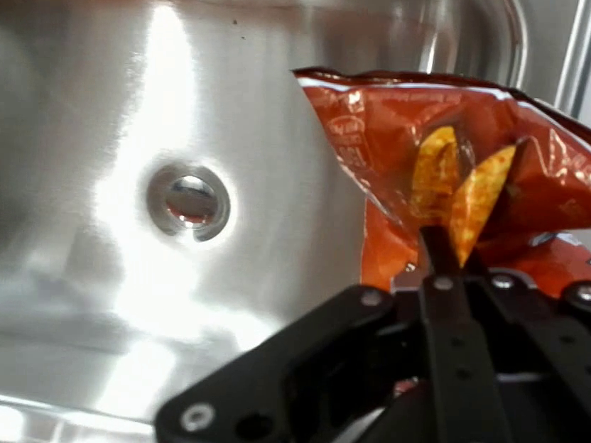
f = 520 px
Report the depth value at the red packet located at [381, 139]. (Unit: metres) It's roughly 0.157 m from the lens.
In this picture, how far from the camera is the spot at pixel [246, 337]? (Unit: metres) The spot at pixel [246, 337] sits about 0.368 m away.
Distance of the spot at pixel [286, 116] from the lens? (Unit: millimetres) 322 mm or so.
